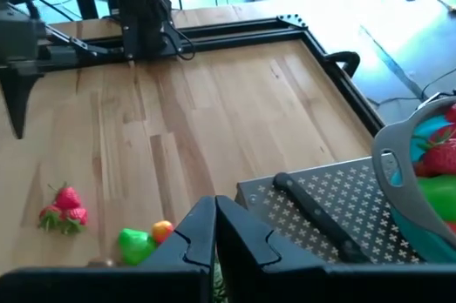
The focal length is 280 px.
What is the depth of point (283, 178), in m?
0.302
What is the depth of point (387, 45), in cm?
211.7
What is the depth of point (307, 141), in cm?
51.4
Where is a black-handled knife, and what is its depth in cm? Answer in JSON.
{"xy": [351, 255], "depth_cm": 26.2}
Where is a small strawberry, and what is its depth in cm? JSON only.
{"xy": [51, 213], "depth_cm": 40.1}
